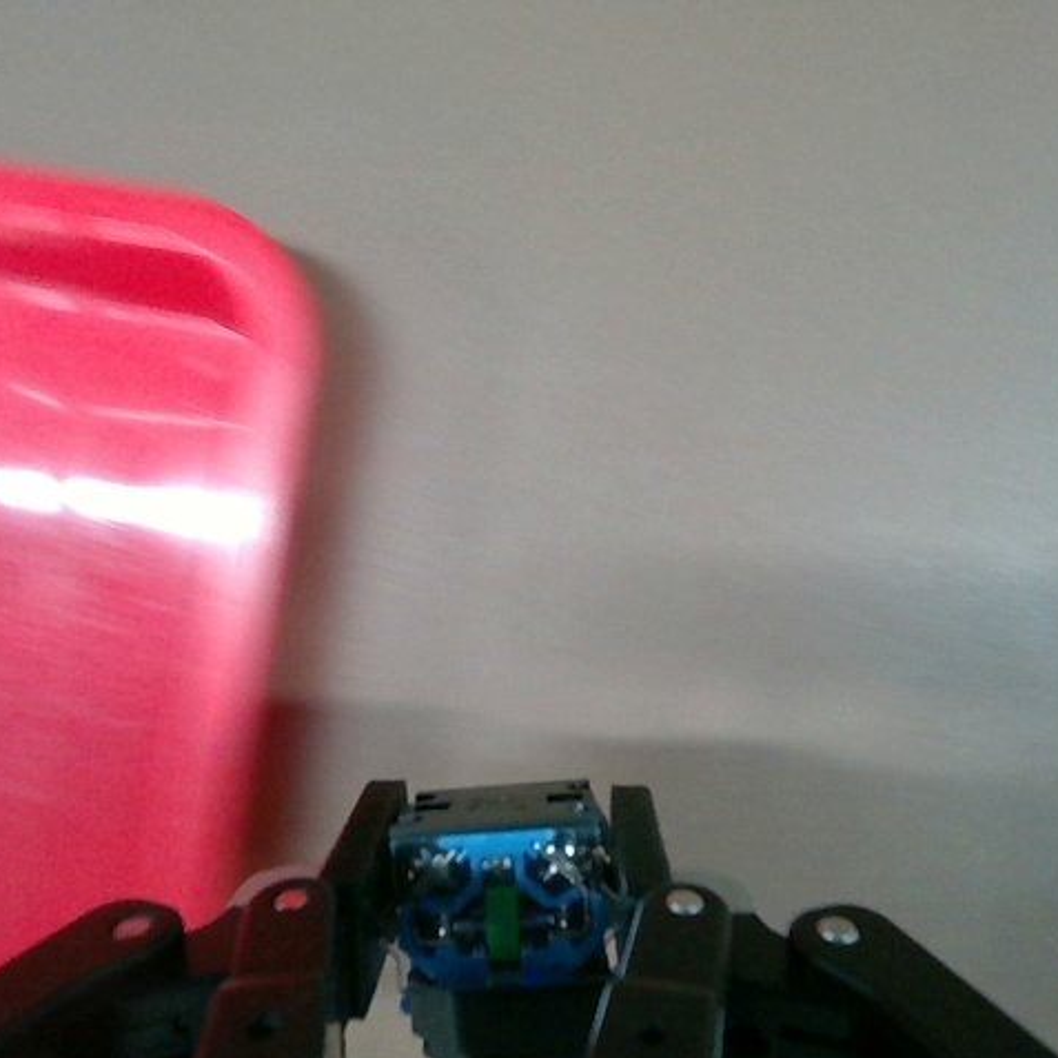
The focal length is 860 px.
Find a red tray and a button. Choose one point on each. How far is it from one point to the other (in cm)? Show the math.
Red tray: at (45, 557), depth ≈ 23.6 cm
Button: at (502, 899), depth ≈ 12.7 cm
Offset across the image ≈ 14.2 cm
Depth offset = 23.6 − 12.7 = 10.9 cm
Straight-line distance = √(offset across the image² + depth offset²) = √(14.2² + 10.9²) = 17.9 cm
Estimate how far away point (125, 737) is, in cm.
23.4
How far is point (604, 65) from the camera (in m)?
0.238
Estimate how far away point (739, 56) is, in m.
0.237
